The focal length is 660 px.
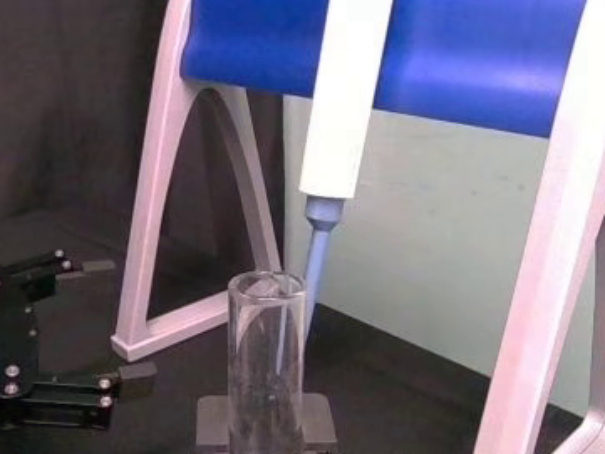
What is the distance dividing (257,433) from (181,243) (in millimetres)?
546

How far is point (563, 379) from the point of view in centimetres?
81.0

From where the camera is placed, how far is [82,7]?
704 mm

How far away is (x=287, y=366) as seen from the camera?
143 mm

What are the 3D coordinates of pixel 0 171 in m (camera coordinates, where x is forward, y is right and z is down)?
(0.695, -0.334, -0.061)

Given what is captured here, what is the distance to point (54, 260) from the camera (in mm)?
347

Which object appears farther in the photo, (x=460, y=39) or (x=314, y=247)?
(x=314, y=247)

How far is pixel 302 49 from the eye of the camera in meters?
0.370

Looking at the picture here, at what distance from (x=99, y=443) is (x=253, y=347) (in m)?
0.309

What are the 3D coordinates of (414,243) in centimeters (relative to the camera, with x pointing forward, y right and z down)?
(88.7, 14.3, 2.1)

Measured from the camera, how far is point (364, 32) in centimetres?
31.5

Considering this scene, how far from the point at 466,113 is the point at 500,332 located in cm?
59.4

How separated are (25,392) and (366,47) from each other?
0.224 meters

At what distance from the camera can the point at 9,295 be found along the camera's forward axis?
12.53 inches

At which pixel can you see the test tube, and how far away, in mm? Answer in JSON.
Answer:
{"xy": [267, 344], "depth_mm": 141}

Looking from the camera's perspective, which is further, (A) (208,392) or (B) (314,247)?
(A) (208,392)

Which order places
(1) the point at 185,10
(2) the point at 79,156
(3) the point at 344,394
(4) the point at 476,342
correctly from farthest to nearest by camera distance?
(4) the point at 476,342 > (2) the point at 79,156 > (3) the point at 344,394 > (1) the point at 185,10

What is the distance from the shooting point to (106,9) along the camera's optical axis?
0.723 metres
